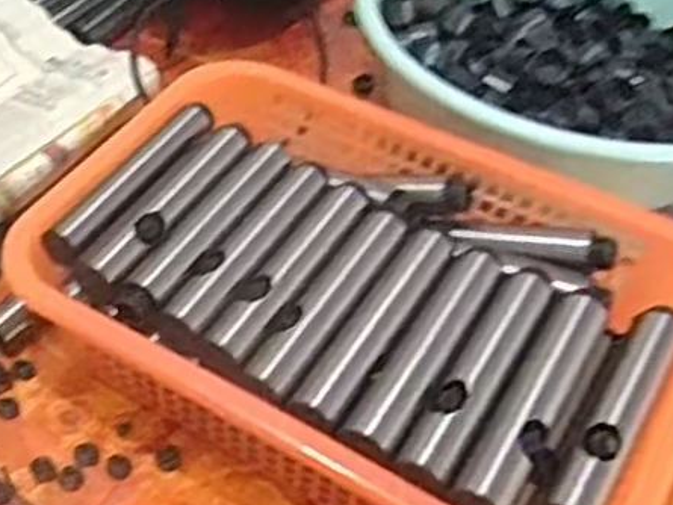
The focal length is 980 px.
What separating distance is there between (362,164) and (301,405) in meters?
0.228

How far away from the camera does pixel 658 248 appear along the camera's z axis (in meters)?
0.604

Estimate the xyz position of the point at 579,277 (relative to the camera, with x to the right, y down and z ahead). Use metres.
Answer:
(0.130, 0.015, 0.601)

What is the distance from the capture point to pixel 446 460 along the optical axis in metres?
0.461

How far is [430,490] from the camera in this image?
453 millimetres

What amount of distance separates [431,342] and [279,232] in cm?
10.3

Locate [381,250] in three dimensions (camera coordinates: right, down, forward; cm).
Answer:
(2.1, -0.1, 55.9)

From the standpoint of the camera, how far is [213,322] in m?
0.494

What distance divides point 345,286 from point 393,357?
0.160 feet

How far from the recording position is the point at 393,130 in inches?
25.54

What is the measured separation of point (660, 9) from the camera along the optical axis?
840 mm

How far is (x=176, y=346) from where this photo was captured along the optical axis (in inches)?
19.49

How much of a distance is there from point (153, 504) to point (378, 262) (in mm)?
180

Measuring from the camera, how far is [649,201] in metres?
0.792

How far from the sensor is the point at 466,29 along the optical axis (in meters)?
0.753

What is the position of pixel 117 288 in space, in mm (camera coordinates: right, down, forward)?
(-114, 18, 497)
